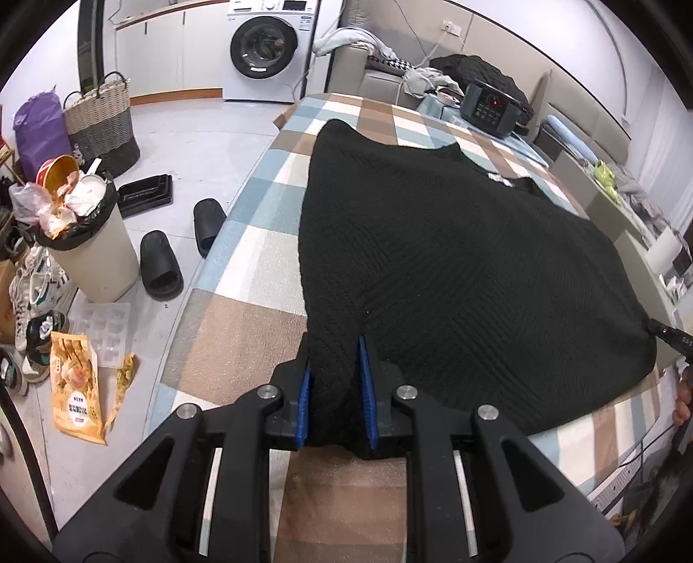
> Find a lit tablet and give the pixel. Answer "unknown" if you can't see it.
unknown
> Am I right that the black appliance is closer to the camera than the spot at (131, 302), or not? Answer "unknown" if you can't see it.
no
> Does the checked cloth near (243, 260) fall at a range of less than 50 centimeters from the camera? Answer "unknown" if you can't see it.
yes
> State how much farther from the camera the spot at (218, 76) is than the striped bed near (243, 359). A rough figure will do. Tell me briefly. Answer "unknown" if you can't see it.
unknown
> Distance of the spot at (451, 387) from the lens? A rough figure will do. Use a full sentence.
From the viewpoint of this photo, the spot at (451, 387) is 15 centimeters away.
> How far back is the spot at (462, 81) relative to the spot at (373, 393), as seen by the camera? A rough figure will do. Use a full sentence.
The offset in depth of the spot at (462, 81) relative to the spot at (373, 393) is 131 centimeters.
> What's nearer the camera in this picture, the spot at (218, 310) or the black knit garment near (433, 243)? Use a full sentence. Answer "unknown" if you can't see it.
Of the spot at (218, 310) and the black knit garment near (433, 243), the shallower in depth is the spot at (218, 310).
